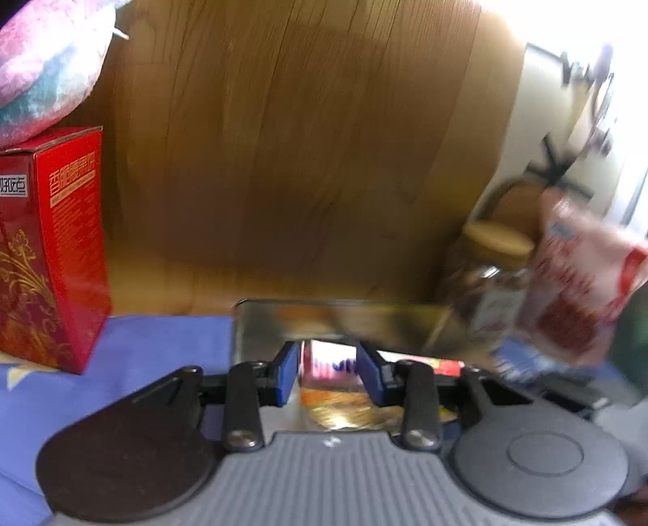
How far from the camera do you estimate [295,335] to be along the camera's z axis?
0.796ft

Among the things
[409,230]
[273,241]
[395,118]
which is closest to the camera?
[395,118]

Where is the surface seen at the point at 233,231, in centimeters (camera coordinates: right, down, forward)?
(-9.9, -4.6, 29.1)

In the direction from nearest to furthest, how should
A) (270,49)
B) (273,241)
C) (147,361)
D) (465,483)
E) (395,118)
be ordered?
1. (465,483)
2. (270,49)
3. (147,361)
4. (395,118)
5. (273,241)

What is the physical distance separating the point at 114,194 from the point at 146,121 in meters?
0.080

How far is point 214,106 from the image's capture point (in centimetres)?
21.4

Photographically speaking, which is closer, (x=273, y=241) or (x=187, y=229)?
(x=187, y=229)

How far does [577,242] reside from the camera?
311mm

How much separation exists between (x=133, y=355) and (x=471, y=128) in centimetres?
40.6

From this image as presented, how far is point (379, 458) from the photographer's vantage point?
0.054 m

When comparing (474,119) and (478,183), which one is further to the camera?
(478,183)

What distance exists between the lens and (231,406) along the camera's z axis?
0.071 metres

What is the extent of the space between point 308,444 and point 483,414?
0.144 feet

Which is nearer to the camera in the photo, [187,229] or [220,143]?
[220,143]

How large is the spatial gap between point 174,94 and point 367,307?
0.846ft

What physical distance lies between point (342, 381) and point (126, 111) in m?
0.278

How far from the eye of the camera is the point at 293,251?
322 millimetres

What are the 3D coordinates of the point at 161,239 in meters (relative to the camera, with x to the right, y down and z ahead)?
(-0.175, -0.038, 0.273)

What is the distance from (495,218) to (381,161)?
187 mm

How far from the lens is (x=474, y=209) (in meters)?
0.343

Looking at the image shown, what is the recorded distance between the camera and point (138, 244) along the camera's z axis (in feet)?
0.878

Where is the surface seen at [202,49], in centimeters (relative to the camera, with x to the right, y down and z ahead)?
(-10.8, -19.0, 18.0)

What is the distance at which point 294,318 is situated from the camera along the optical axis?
0.241 metres
